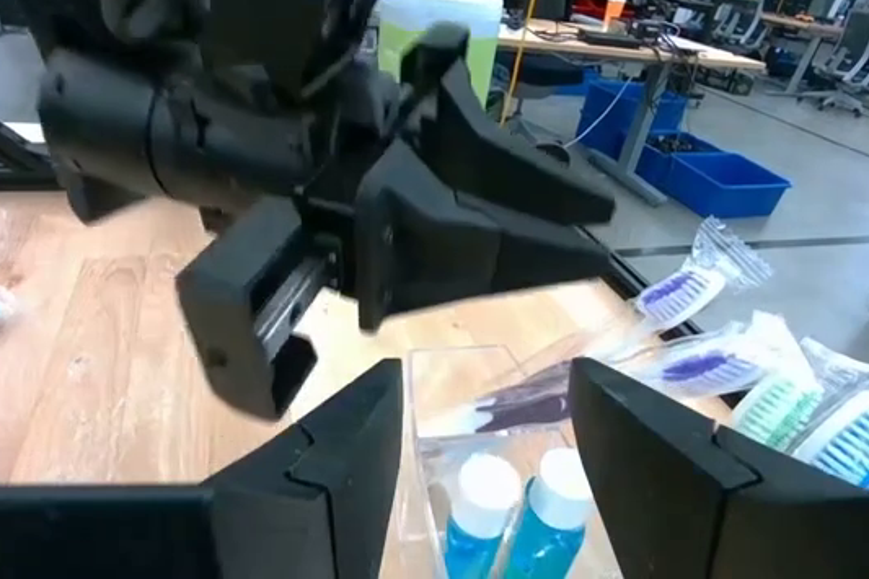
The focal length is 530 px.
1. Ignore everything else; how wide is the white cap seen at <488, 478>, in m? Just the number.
0.020
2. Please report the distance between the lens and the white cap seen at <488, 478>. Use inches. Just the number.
7.4
